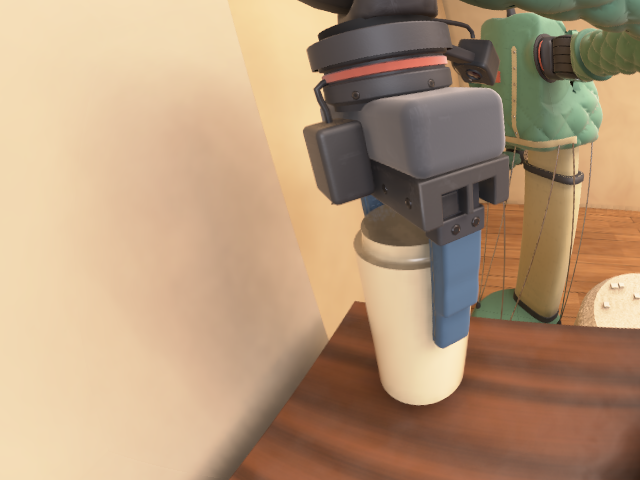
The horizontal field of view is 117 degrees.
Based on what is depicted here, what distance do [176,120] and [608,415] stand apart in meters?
0.424

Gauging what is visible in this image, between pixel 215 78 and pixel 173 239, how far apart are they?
14.4 cm

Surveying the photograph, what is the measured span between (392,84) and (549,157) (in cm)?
123.4

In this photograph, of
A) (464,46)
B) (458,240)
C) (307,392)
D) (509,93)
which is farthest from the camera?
(509,93)

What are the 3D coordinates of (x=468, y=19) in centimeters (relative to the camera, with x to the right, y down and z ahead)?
(131.0, -194.5, 206.4)

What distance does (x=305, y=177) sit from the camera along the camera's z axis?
0.501m

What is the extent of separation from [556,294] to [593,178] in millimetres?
2005

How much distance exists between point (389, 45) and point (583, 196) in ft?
11.101

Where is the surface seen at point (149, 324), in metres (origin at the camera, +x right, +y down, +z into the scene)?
(-0.126, 0.063, 0.203)

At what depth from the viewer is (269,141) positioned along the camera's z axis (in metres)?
0.422

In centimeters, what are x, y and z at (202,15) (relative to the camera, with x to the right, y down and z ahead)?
(-10.4, -19.8, 21.3)

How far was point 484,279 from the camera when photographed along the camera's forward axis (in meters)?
1.962

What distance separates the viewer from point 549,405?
0.603 ft

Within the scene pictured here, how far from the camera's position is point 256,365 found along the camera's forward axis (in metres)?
0.305

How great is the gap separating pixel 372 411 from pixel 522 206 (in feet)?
10.384

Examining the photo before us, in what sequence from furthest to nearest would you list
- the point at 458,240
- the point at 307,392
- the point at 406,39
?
the point at 307,392, the point at 458,240, the point at 406,39

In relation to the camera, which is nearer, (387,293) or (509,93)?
(387,293)

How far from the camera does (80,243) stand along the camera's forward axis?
0.517ft

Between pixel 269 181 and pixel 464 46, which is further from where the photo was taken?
pixel 269 181

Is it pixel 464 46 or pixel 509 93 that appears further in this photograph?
pixel 509 93

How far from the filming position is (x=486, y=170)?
107 mm

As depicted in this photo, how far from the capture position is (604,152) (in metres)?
1.973

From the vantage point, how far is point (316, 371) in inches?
11.55
